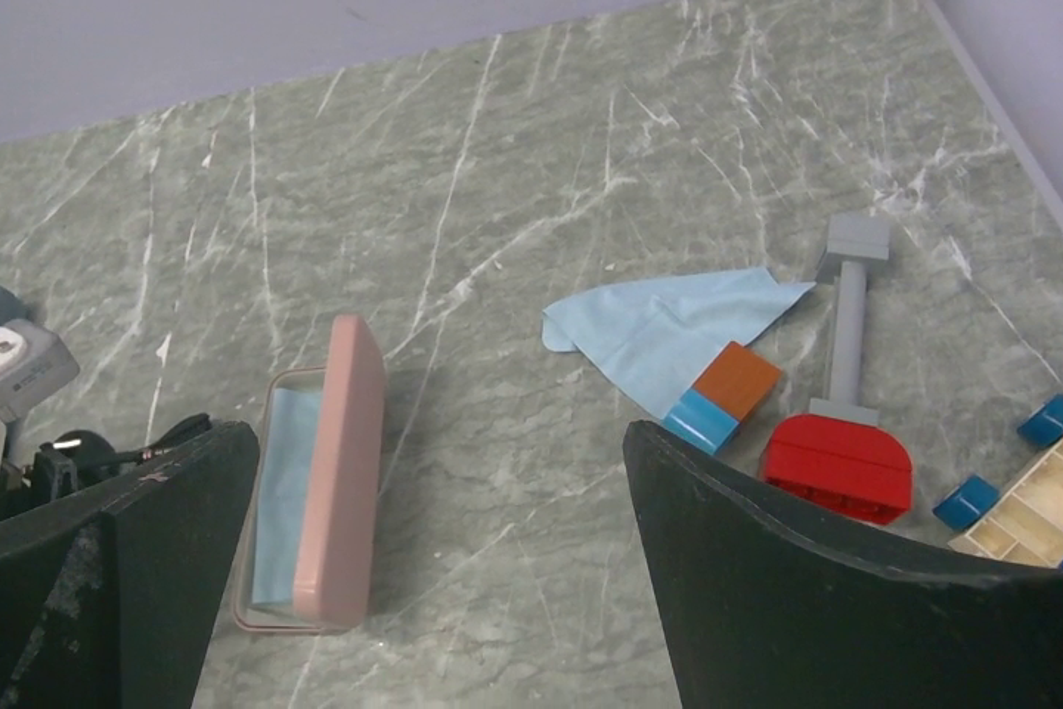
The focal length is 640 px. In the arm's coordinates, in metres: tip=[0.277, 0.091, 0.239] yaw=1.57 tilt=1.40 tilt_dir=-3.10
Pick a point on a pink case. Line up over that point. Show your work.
Pink case: pixel (340, 508)
Spot straight below the gripper: (550, 595)
Error right in the picture ~ -0.093 m
Error up in the picture ~ 0.033 m
Picture right, in the arm's axes = (cos(yaw), sin(yaw)) = (cos(1.57), sin(1.57)) = (0.001, 1.000)
Picture up, in the arm's axes = (-sin(yaw), cos(yaw)) = (-1.000, 0.001)
Move = error right * picture right + error up * picture up = -0.093 * (0.001, 1.000) + 0.033 * (-1.000, 0.001) = (-0.033, -0.093) m
Target = tip + move = (0.277, 0.091) + (-0.033, -0.093) = (0.244, -0.002) m
Distance to move = sqrt((-0.033)**2 + (-0.093)**2) = 0.099 m
Lined up before the move (within 0.02 m)? 0.099 >= 0.02, so no
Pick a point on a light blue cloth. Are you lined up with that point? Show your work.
Light blue cloth: pixel (293, 414)
Spot straight below the gripper: (550, 595)
Error right in the picture ~ -0.159 m
Error up in the picture ~ 0.117 m
Picture right, in the arm's axes = (cos(yaw), sin(yaw)) = (cos(1.57), sin(1.57)) = (0.001, 1.000)
Picture up, in the arm's axes = (-sin(yaw), cos(yaw)) = (-1.000, 0.001)
Move = error right * picture right + error up * picture up = -0.159 * (0.001, 1.000) + 0.117 * (-1.000, 0.001) = (-0.117, -0.159) m
Target = tip + move = (0.277, 0.091) + (-0.117, -0.159) = (0.160, -0.068) m
Distance to move = sqrt((-0.117)**2 + (-0.159)**2) = 0.197 m
Lined up (within 0.02 m)? 0.197 >= 0.02, so no
